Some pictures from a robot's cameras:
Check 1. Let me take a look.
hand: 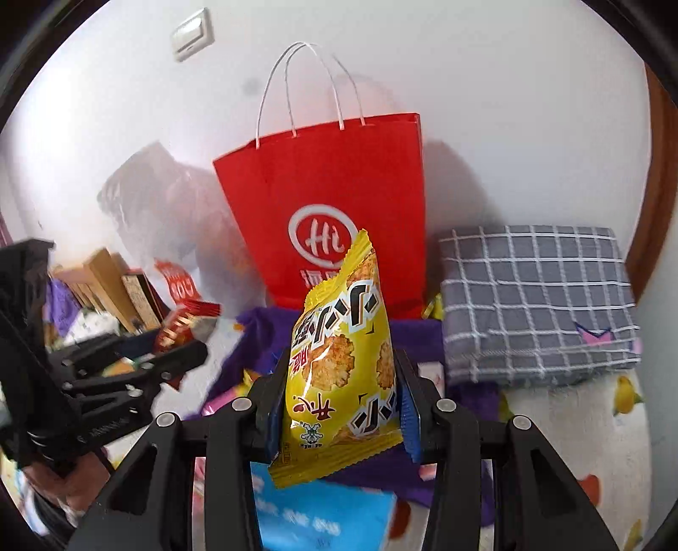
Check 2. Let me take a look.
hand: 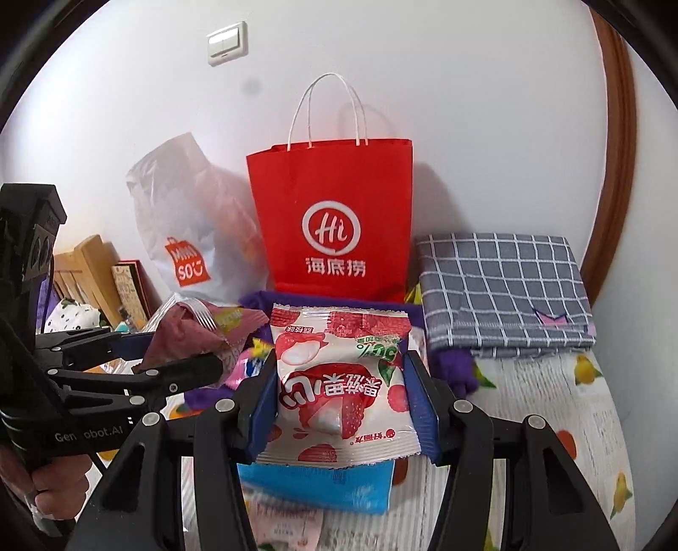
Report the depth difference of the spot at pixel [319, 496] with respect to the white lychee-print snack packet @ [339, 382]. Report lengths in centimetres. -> 7 centimetres
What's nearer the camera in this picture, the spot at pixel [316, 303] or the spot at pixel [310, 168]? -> the spot at pixel [310, 168]
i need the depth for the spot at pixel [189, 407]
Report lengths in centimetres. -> 29 centimetres
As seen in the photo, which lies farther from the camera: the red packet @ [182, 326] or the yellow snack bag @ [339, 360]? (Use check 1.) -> the red packet
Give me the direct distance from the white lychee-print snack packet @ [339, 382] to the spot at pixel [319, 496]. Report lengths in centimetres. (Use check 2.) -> 16 centimetres
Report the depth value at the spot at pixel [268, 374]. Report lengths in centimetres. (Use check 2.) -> 9 centimetres
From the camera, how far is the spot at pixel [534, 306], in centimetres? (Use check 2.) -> 36 centimetres
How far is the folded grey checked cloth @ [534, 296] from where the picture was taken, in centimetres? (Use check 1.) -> 29 centimetres
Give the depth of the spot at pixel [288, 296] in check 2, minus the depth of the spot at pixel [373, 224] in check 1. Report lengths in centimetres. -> 17 centimetres
